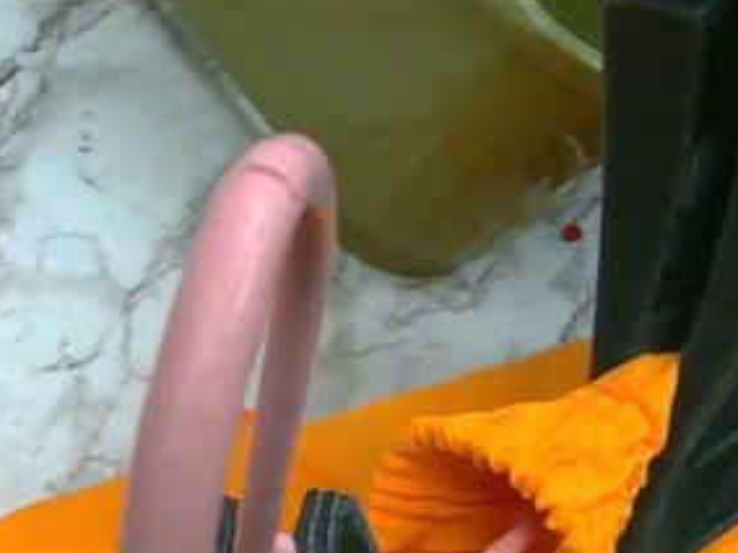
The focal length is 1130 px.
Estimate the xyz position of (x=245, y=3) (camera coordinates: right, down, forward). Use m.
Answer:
(-0.053, -0.115, 0.492)

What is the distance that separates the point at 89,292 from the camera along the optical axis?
0.450 meters

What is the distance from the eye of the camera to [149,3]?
55.5 centimetres

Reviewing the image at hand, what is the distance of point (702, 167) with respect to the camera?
0.216m

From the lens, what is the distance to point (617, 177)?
0.225 m

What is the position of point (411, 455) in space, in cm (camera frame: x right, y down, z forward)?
(0.7, 3.1, 19.4)

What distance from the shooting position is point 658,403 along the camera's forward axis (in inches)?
8.29

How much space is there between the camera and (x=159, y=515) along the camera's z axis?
65 millimetres

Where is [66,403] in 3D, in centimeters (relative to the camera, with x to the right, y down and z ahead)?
(-11.4, 4.8, 41.9)

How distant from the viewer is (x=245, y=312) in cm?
6.8

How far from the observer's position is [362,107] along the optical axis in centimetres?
47.6

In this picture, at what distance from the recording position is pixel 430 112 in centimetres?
45.2
